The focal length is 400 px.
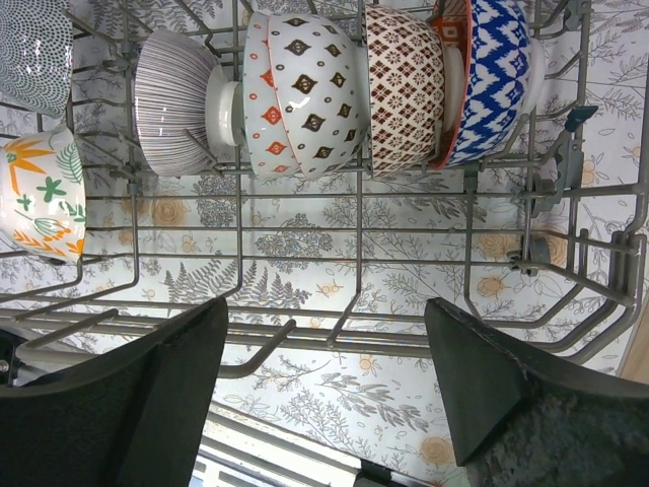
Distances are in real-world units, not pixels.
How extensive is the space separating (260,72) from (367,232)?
17.7cm

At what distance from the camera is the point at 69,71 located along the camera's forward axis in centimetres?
30.7

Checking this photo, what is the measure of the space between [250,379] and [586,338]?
1.021 feet

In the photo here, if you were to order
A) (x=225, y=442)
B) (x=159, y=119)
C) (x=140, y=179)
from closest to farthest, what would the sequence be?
(x=159, y=119), (x=140, y=179), (x=225, y=442)

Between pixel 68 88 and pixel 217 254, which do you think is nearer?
pixel 68 88

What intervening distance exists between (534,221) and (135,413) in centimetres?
34.2

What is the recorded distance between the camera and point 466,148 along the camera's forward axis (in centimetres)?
23.1

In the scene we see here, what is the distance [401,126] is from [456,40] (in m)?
0.059

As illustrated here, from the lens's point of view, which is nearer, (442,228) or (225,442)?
(442,228)

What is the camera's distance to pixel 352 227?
1.216 ft

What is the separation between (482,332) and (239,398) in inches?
14.33

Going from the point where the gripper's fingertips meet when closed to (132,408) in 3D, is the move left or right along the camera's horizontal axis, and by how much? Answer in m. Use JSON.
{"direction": "left", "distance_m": 0.037}

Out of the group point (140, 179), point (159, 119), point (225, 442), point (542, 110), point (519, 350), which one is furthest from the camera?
point (225, 442)

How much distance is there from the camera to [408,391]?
0.373 m

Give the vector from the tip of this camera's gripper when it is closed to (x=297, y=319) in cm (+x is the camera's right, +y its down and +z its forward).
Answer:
(-2.9, 5.1, 24.1)

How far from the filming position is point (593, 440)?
5.7cm

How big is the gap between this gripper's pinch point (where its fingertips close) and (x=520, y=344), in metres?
0.073

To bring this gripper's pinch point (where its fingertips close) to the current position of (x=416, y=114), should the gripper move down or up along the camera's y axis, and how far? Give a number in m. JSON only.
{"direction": "up", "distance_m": 0.098}

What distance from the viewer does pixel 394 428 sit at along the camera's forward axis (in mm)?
379

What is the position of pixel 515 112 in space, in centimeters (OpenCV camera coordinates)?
(10.6, -7.7, 22.2)

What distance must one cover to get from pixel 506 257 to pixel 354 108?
0.635 feet

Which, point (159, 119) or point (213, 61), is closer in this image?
point (159, 119)

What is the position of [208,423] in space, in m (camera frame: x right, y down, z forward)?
(-0.128, 0.187, 0.422)

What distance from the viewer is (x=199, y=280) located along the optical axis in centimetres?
40.9

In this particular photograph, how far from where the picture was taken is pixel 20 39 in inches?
11.42

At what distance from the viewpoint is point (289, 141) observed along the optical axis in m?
0.244

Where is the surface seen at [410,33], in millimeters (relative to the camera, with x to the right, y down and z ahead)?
(48, -124, 229)
